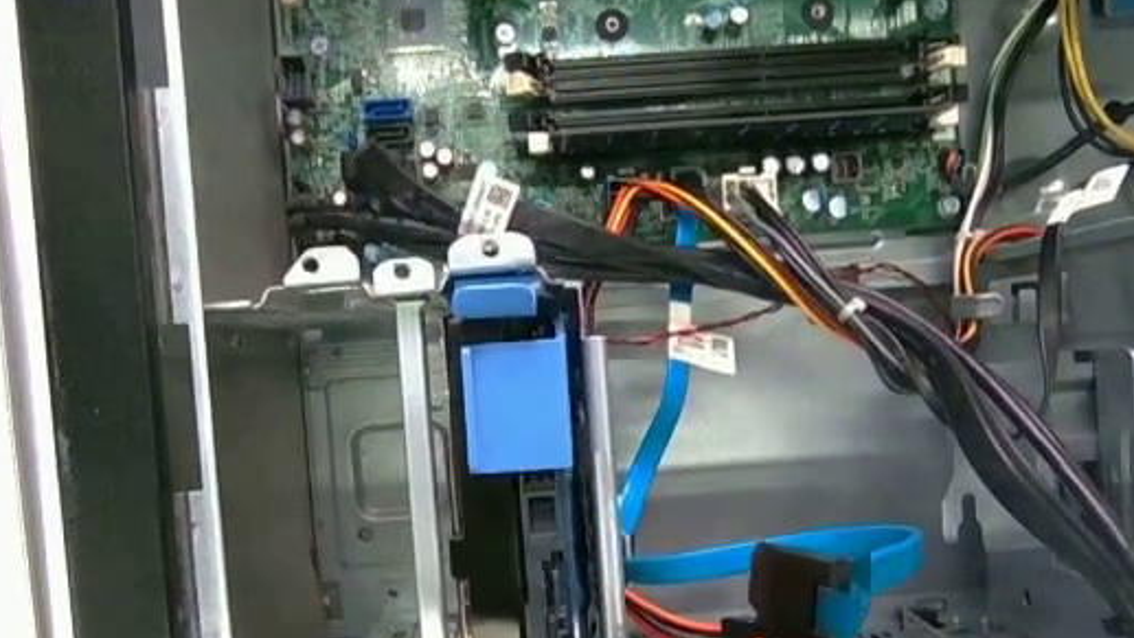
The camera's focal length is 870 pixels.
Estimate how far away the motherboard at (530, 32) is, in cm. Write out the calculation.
Real size ≈ 24.5 cm
Edge pixels: (277, 32), (953, 32)
Size in the image = 953 − 277 = 676 px
Distance from the camera = focal length × real size ÷ size in the image = 870 × 24.5 ÷ 676 = 31.5 cm
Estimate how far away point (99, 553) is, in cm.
15.9
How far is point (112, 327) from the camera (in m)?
0.158
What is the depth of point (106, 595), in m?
0.159
